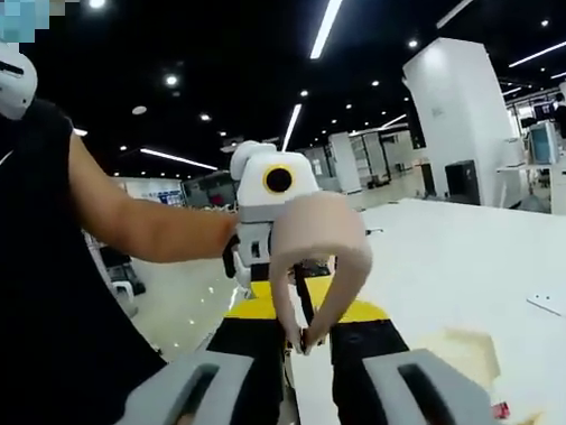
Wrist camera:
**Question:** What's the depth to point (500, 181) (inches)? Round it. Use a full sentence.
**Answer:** In this image, the depth of point (500, 181) is roughly 83 in.

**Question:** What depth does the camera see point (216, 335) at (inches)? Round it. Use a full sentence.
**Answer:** The distance from the camera to point (216, 335) is 3 in.

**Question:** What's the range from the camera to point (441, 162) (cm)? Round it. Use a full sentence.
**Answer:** Point (441, 162) appears at a camera distance of 282 cm.

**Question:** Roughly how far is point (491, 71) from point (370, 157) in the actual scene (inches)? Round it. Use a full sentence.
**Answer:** As the crow flies, point (491, 71) to point (370, 157) is 139 in.

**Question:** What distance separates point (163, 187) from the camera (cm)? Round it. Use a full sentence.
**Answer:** Point (163, 187) lies at roughly 589 cm from the camera.

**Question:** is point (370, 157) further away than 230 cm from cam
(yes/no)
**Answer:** yes

